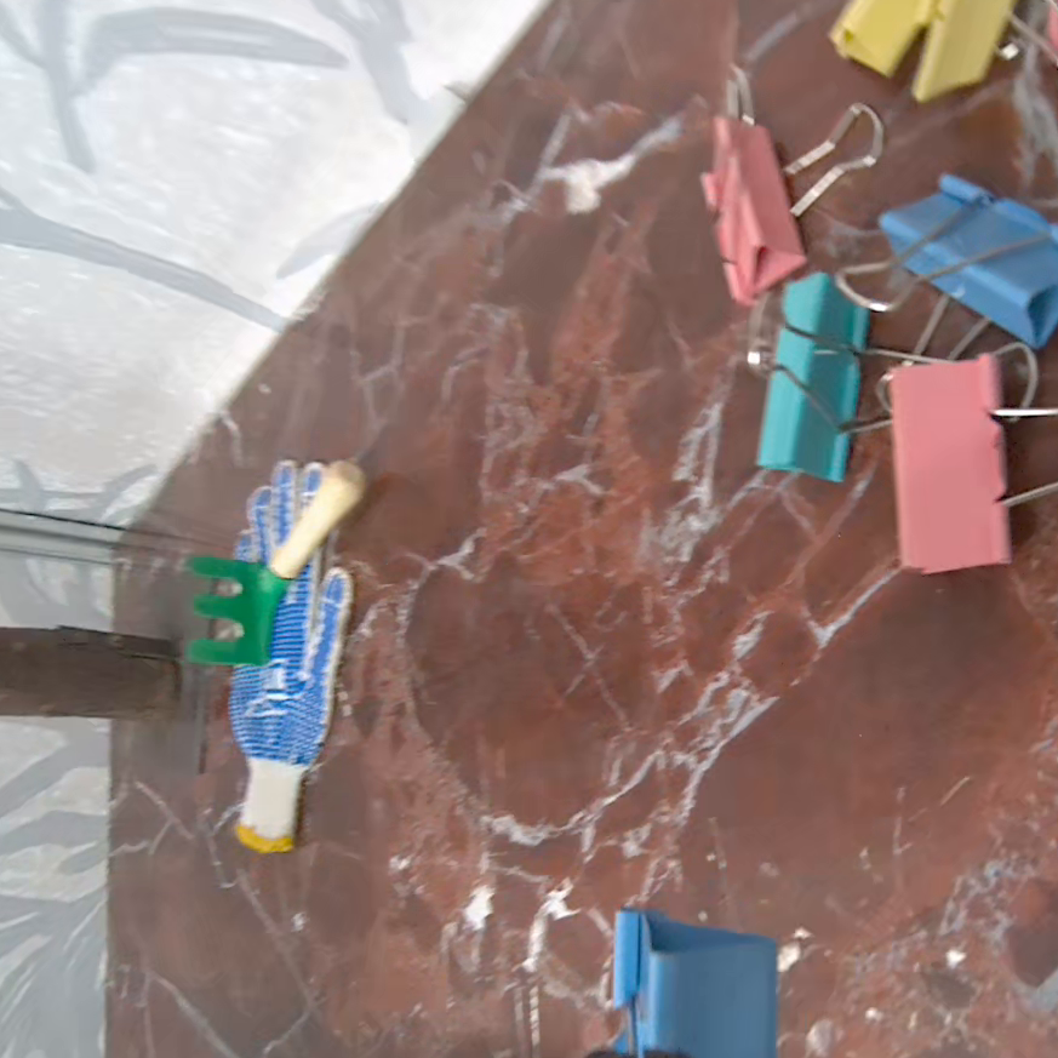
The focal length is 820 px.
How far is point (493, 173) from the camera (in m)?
0.396
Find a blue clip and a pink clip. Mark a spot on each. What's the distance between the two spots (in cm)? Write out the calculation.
Blue clip: at (978, 246), depth ≈ 21.0 cm
Pink clip: at (945, 398), depth ≈ 21.1 cm
Offset in the image plane ≈ 3.7 cm
Depth offset = 21.1 − 21.0 = 0.1 cm
Total distance = √(offset in the image plane² + depth offset²) = √(3.7² + 0.1²) = 3.7 cm
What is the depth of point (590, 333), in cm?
33.8
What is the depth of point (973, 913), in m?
0.212
